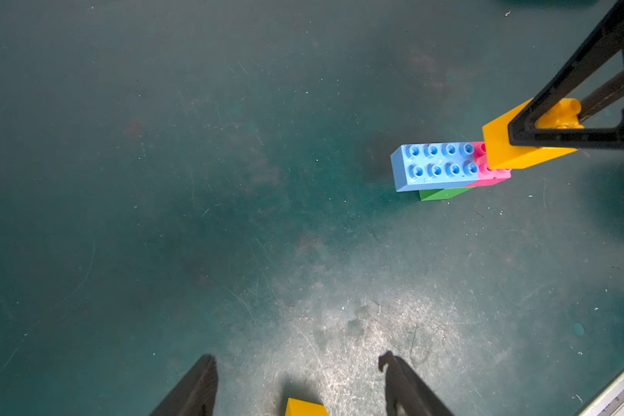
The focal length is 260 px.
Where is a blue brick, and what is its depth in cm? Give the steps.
Pixel: (428, 167)
Endpoints: (392, 168), (475, 163)
Size in the image = sqrt((475 - 392)^2 + (168 - 163)^2) = 83 px
Physical size ≈ 6.4 cm
Distance from the camera = focal length * physical size / size in the image = 260 * 6.4 / 83 = 20.0 cm
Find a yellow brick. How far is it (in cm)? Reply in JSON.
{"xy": [506, 157], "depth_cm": 17.7}
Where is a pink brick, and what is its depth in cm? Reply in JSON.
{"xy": [495, 178], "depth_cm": 21.0}
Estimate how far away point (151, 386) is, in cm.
20.3
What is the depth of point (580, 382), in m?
0.253
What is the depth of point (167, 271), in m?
0.220
